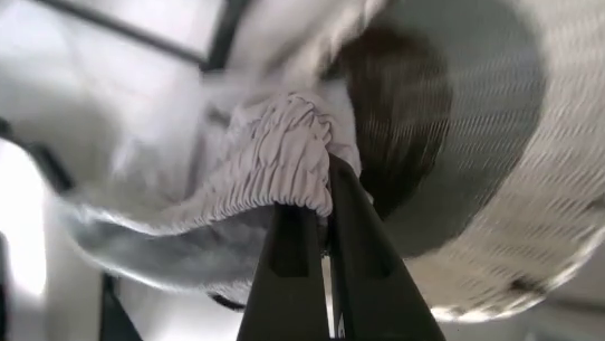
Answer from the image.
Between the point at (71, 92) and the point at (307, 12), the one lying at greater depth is the point at (307, 12).
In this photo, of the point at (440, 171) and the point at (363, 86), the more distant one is the point at (363, 86).
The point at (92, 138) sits 0.580 meters from the camera.
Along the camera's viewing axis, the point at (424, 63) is 0.627 meters out.
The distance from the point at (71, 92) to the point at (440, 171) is 0.623 meters.
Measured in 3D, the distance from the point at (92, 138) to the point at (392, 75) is 0.536 meters.
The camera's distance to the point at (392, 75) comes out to 0.670 meters.
